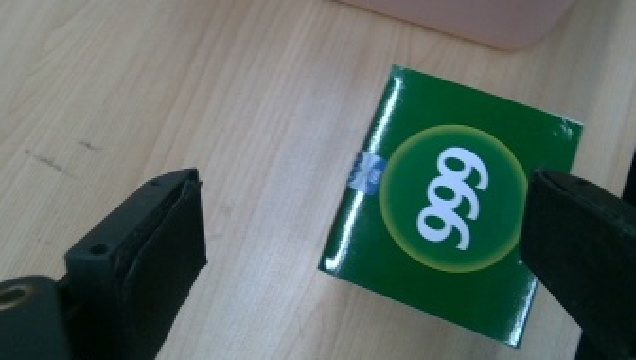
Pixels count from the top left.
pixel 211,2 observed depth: 0.269 metres
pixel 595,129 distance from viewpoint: 0.227 metres
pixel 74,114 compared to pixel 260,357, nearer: Pixel 260,357
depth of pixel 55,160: 0.264 metres
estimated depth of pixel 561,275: 0.083 metres
